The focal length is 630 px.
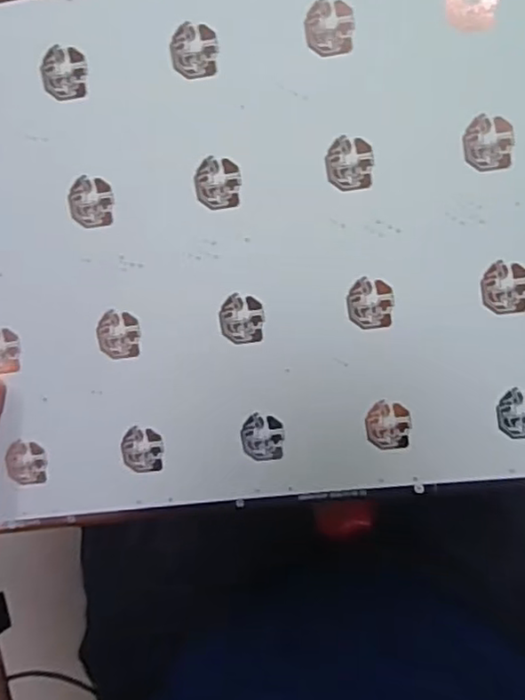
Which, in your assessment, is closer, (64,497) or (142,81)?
(142,81)

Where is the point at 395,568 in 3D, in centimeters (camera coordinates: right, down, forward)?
(10.3, 15.8, 51.5)

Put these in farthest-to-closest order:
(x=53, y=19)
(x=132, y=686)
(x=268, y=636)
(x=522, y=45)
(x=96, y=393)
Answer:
(x=132, y=686) → (x=268, y=636) → (x=96, y=393) → (x=53, y=19) → (x=522, y=45)

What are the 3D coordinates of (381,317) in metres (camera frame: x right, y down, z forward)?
(0.063, -0.019, 0.329)

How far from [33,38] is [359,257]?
0.20 m

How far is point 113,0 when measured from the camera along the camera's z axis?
0.969 ft

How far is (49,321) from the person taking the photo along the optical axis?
36.4 centimetres

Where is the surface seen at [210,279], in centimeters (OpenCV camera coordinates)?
(-2.8, -4.0, 33.9)

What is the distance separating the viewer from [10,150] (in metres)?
0.33

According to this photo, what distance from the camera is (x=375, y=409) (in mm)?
348

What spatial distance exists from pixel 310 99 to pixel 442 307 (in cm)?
12.6

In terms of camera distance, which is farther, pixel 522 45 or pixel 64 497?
pixel 64 497

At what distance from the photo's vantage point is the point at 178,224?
0.33 m

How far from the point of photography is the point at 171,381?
0.36m

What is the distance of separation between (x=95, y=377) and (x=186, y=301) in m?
0.07

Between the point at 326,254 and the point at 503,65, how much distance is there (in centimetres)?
12.9

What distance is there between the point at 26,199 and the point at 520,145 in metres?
0.26

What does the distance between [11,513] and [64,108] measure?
0.24 m

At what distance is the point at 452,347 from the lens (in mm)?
327

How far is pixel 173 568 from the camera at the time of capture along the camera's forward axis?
1.609ft

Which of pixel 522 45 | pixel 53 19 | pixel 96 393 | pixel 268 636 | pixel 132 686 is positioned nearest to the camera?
pixel 522 45

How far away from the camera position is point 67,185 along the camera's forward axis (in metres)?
0.33

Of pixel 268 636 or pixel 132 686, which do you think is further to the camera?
pixel 132 686
